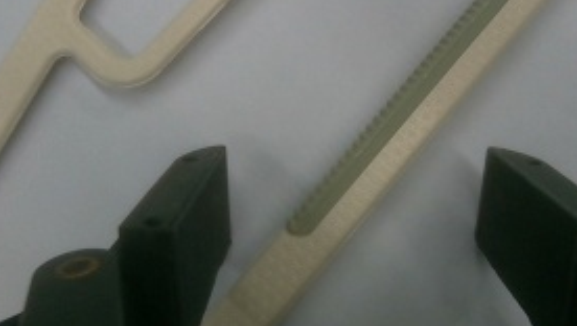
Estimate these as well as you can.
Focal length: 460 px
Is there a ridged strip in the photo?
Yes, there is.
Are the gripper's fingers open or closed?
Open
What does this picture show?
Two dark gripper fingers are held over a pale surface, with a beige bar that has a greenish ribbed strip between them and part of another beige piece at the upper left.
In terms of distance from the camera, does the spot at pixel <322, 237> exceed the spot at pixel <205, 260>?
yes
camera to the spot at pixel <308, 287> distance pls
4 inches
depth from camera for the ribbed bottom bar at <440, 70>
4 inches
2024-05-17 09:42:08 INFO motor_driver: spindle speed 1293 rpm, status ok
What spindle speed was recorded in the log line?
1293 rpm
